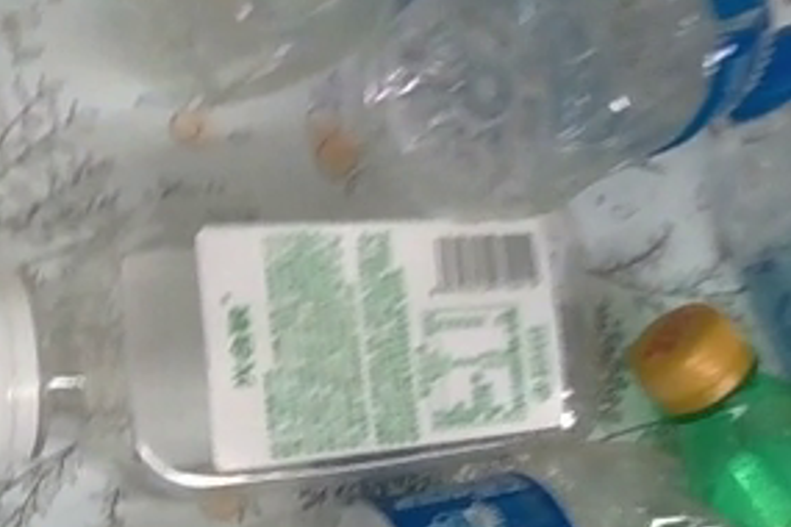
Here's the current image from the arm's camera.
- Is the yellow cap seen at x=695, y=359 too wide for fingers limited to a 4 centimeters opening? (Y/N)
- N
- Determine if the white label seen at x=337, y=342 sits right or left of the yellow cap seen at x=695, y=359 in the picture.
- left
